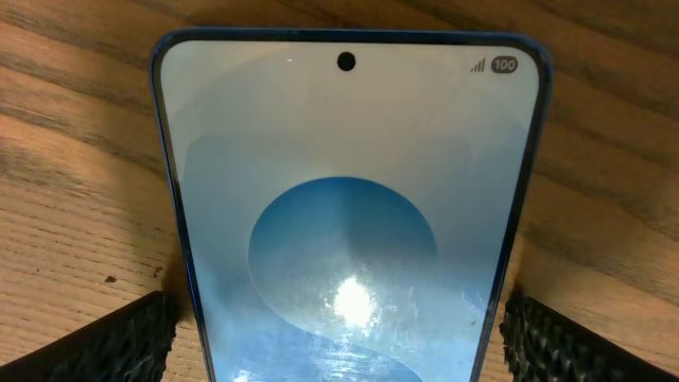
1. What is the distance that the fingertips are from the phone seen at (340, 212)? Use millimeters.
35 mm.
